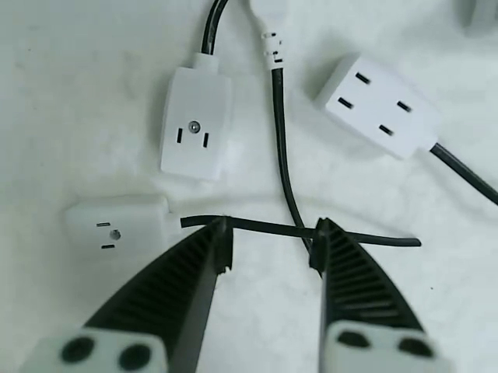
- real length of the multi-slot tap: 57 mm.
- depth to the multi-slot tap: 152 mm.
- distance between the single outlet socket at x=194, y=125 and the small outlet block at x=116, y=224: 63 mm.
